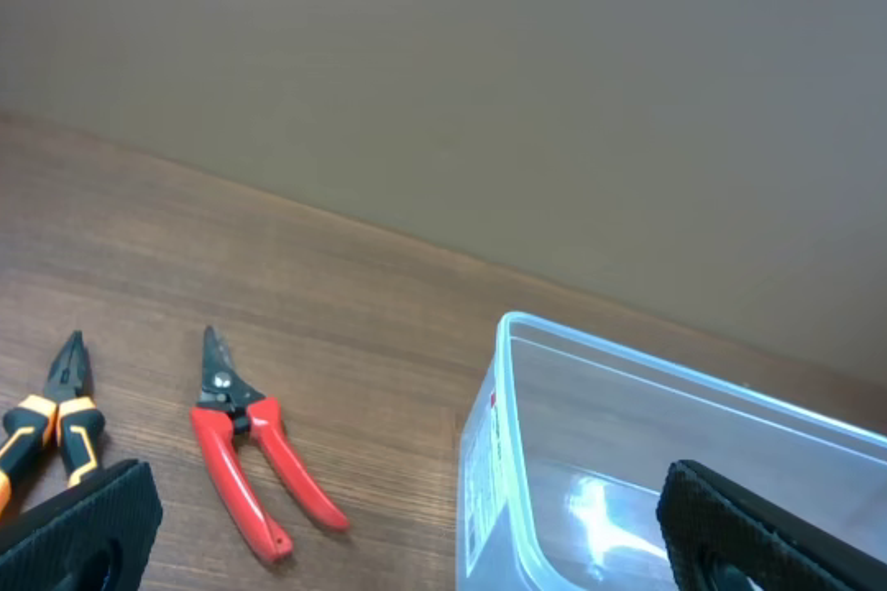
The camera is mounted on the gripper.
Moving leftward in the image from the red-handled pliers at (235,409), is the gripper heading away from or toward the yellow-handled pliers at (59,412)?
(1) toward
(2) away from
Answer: (1)
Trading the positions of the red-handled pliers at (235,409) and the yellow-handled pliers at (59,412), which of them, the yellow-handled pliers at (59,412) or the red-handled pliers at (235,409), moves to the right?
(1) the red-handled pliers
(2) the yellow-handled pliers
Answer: (2)
